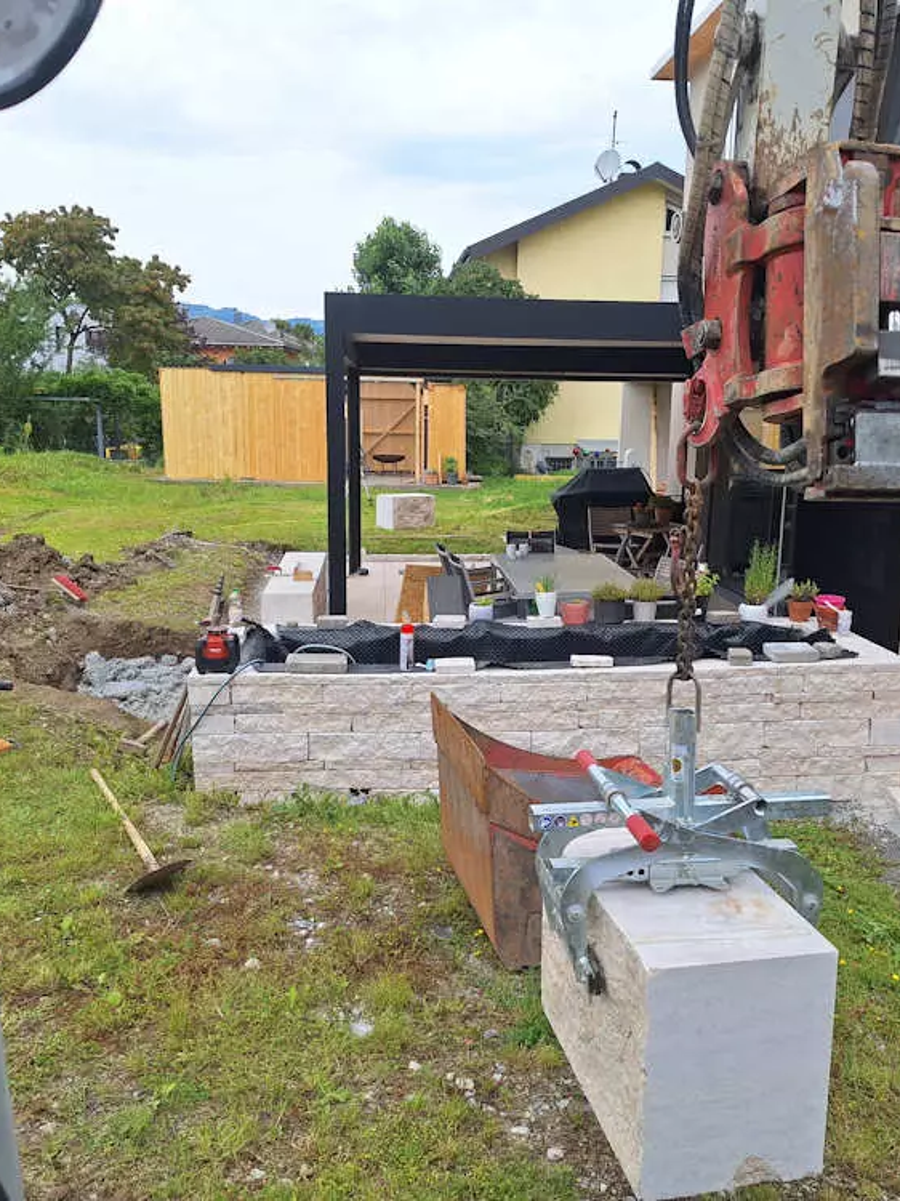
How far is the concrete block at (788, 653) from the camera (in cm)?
602.7
